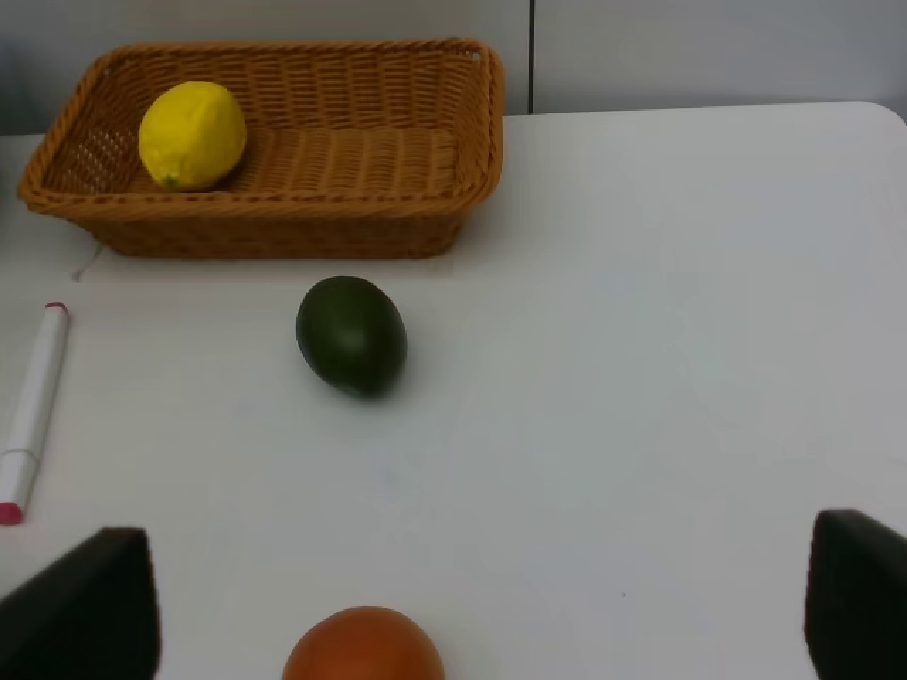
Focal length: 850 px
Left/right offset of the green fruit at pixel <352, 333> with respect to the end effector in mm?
Probably 56 millimeters left.

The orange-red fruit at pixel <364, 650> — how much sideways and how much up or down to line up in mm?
37 millimeters left and 163 millimeters down should do it.

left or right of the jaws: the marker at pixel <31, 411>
Confirmed: left.

